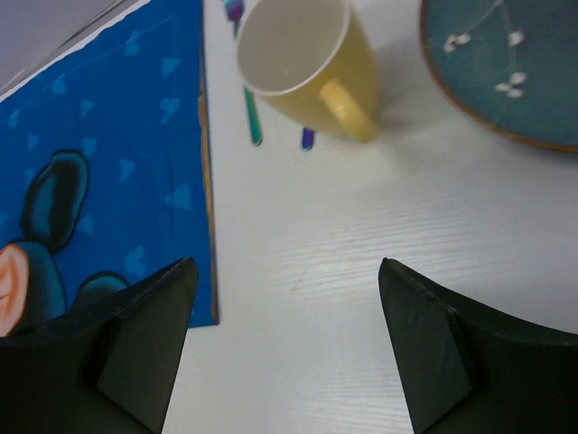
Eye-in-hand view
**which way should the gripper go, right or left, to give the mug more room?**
Left

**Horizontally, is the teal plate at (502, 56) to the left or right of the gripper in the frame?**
Right

